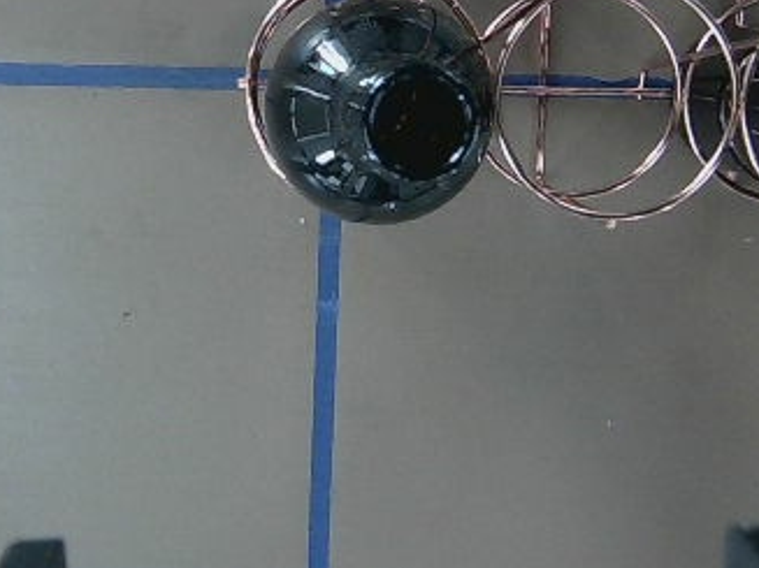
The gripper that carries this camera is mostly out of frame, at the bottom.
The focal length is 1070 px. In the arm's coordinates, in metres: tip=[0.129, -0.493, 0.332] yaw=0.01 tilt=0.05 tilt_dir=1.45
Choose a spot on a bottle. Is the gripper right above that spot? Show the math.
Bottle: pixel (379, 100)
Spot straight below the gripper: (333, 258)
Offset right in the picture ≈ 0.005 m
Offset up in the picture ≈ 0.069 m
Picture right, in the arm's axes = (cos(yaw), sin(yaw)) = (cos(0.01), sin(0.01)) = (1.000, 0.010)
Picture up, in the arm's axes = (-sin(yaw), cos(yaw)) = (-0.010, 1.000)
Move = offset right × picture right + offset up × picture up = 0.005 × (1.000, 0.010) + 0.069 × (-0.010, 1.000) = (0.004, 0.069) m
Target = tip + move = (0.129, -0.493) + (0.004, 0.069) = (0.133, -0.424) m
Length of the move = √(0.004² + 0.069²) = 0.069 m
Lined up (within 0.02 m)? 0.069 ≥ 0.02, so no
